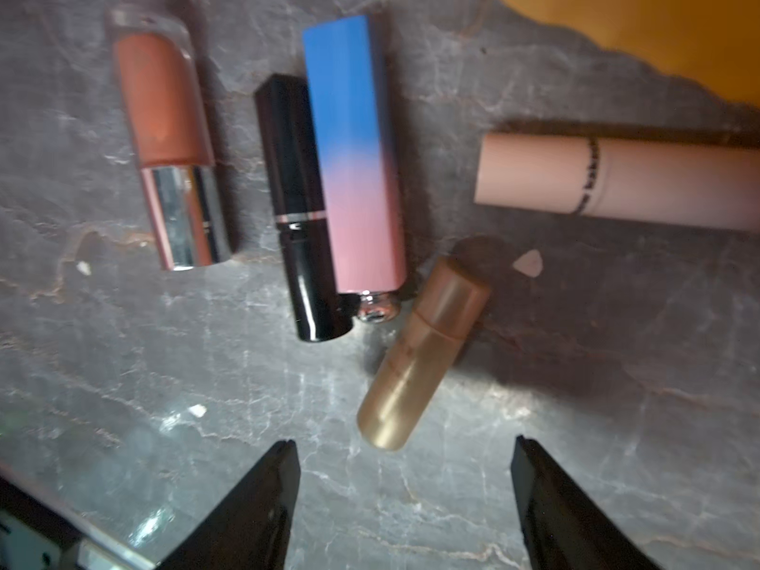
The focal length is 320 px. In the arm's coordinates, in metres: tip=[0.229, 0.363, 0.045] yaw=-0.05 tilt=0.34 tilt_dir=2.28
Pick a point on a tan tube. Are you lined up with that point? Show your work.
Tan tube: pixel (688, 185)
Going straight down, the gripper lands at: (413, 430)
Error right in the image ~ 0.067 m
Error up in the image ~ 0.074 m
Image right, in the arm's axes = (cos(yaw), sin(yaw)) = (cos(-0.05), sin(-0.05)) = (0.999, -0.050)
Image up, in the arm's axes = (-sin(yaw), cos(yaw)) = (0.050, 0.999)
Move = error right * image right + error up * image up = 0.067 * (0.999, -0.050) + 0.074 * (0.050, 0.999) = (0.071, 0.071) m
Goal = tip + move = (0.229, 0.363) + (0.071, 0.071) = (0.300, 0.434) m
Length of the move = sqrt(0.071**2 + 0.071**2) = 0.100 m
Lined up (within 0.02 m)? 0.100 >= 0.02, so no
